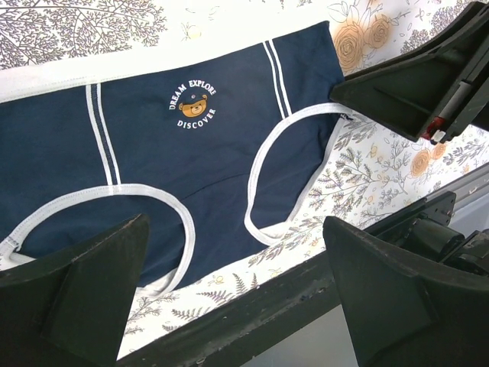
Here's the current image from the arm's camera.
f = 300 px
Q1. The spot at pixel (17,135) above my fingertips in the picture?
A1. Yes

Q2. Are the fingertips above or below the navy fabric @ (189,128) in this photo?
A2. Below

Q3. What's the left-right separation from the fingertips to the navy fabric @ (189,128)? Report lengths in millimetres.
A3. Left 38 mm

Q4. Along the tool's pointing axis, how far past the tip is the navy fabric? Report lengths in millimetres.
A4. 103 mm

